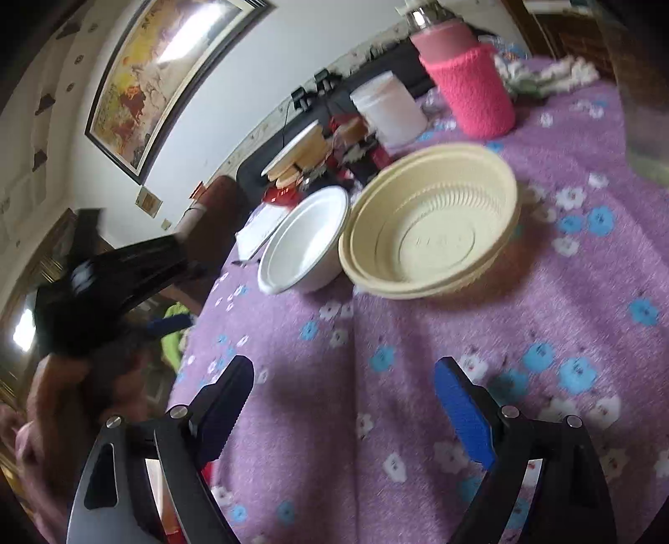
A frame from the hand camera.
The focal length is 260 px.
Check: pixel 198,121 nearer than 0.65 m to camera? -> no
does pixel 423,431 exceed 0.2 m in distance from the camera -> no
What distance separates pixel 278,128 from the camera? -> The estimated depth of pixel 278,128 from the camera is 1.39 m.
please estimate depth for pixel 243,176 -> Measured from the camera, pixel 243,176 is 1.47 m away.
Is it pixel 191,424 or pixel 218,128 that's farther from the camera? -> Between pixel 191,424 and pixel 218,128, the greater distance from the camera belongs to pixel 218,128.
